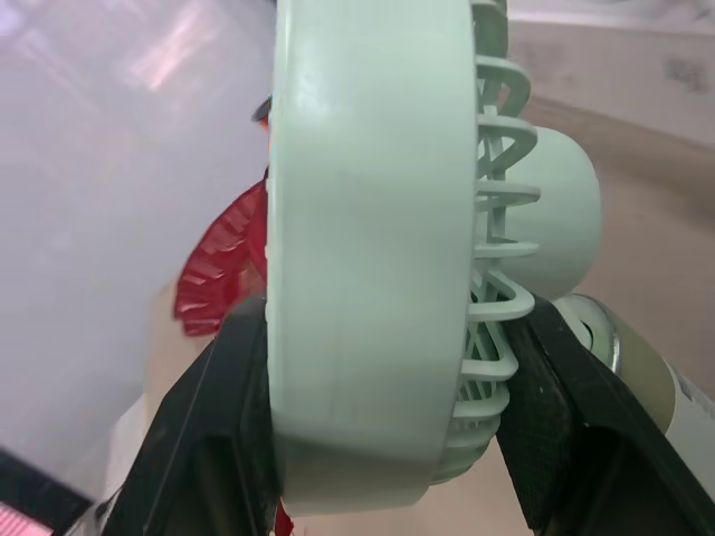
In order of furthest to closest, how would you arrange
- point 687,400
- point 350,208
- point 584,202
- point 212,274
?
1. point 212,274
2. point 687,400
3. point 584,202
4. point 350,208

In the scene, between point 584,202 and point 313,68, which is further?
point 584,202

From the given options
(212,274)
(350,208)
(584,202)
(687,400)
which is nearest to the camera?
(350,208)

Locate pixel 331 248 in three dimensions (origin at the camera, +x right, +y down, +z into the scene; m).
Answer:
(-0.004, -0.002, 0.056)

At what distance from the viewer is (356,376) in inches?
2.29

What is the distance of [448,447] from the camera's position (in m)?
0.068

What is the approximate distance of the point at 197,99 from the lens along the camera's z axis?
0.712m

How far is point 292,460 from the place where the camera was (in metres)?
0.064

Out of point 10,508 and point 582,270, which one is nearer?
point 582,270

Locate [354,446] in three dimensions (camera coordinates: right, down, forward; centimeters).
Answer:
(-0.1, 2.6, 6.2)

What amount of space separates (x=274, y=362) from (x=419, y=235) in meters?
0.025

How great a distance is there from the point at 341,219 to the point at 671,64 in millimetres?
406

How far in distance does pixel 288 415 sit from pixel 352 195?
3.1cm

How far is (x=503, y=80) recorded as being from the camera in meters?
0.072

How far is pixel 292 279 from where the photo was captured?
5.6 centimetres

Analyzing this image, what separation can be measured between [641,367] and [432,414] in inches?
5.62

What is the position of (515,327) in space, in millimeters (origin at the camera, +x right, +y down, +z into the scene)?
(26, 10, 71)

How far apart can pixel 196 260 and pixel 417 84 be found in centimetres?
54.0

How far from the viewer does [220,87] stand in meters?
0.720

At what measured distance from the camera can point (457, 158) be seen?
0.189 ft

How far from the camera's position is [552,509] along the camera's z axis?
63 millimetres

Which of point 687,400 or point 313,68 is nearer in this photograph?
point 313,68

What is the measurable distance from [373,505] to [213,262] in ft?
1.708
